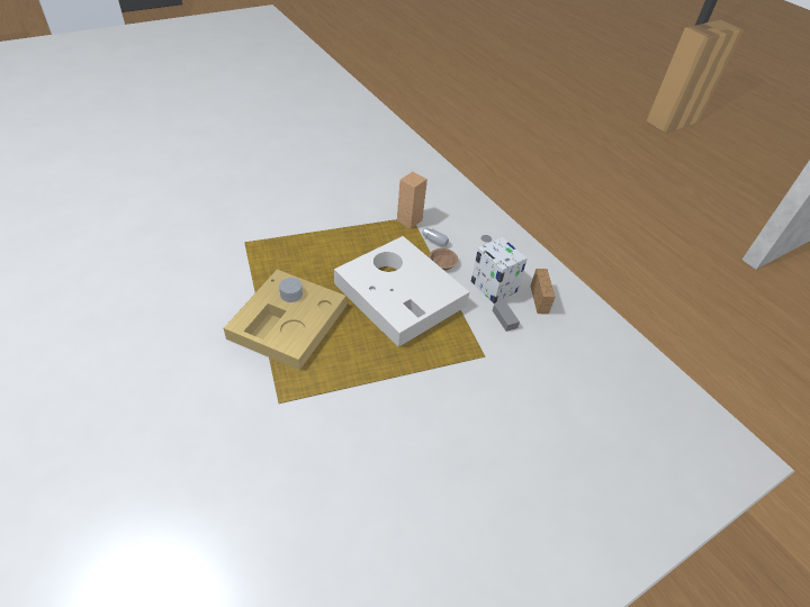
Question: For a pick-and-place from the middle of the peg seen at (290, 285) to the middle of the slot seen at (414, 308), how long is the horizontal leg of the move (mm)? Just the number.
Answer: 192

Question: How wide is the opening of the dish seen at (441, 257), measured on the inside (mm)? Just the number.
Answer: 43

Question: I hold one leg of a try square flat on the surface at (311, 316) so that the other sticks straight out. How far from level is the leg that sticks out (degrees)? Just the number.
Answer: 90

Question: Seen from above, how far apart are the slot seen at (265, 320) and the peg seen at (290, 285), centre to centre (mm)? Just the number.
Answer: 64

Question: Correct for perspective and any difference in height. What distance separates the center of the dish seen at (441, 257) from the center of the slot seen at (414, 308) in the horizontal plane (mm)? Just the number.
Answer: 153

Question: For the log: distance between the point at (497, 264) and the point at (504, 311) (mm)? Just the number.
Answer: 77

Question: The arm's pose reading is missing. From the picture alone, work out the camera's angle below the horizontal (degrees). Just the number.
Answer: 47

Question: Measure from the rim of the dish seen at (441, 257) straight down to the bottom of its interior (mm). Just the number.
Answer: 8

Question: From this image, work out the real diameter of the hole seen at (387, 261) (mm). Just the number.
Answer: 49

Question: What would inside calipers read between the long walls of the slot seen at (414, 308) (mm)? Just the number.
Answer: 16

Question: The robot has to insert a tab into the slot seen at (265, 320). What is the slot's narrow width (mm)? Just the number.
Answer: 33

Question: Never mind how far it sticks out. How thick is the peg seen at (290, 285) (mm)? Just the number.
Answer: 34

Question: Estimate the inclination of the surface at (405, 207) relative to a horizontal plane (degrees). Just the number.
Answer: 90

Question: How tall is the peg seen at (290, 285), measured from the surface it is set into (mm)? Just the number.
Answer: 20

